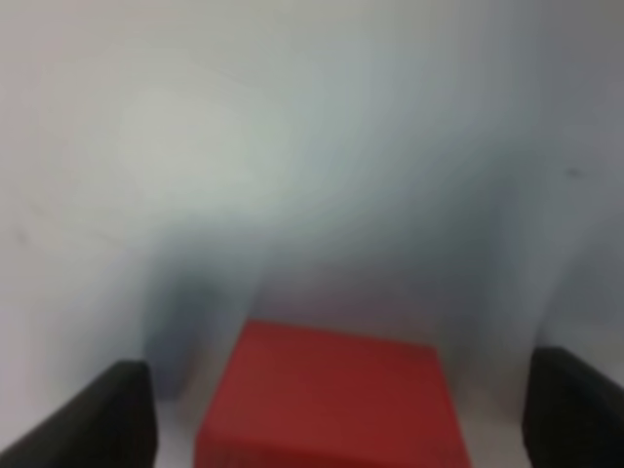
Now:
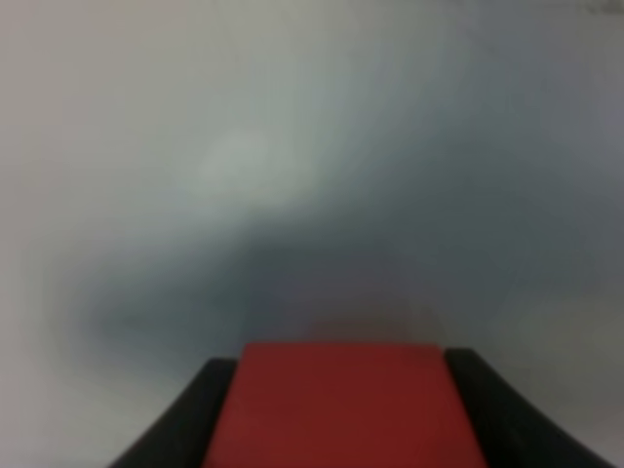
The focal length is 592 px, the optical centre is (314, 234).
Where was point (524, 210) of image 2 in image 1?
out of view
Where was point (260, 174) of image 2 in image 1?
out of view
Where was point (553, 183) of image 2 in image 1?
out of view
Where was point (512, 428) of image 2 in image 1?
on the gripper
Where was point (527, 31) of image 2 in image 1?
out of view
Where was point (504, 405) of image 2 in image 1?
on the gripper
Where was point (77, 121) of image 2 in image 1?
out of view
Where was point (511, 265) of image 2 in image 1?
out of view
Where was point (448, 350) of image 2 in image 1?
on the gripper
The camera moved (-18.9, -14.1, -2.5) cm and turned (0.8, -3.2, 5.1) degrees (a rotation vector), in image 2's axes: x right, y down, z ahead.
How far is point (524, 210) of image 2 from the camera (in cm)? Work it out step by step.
Same point in image 1: out of view, so can't triangulate
Estimated depth ≈ 12.2 cm
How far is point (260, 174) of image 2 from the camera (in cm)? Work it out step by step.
Same point in image 1: out of view, so can't triangulate
Estimated depth ≈ 12.5 cm
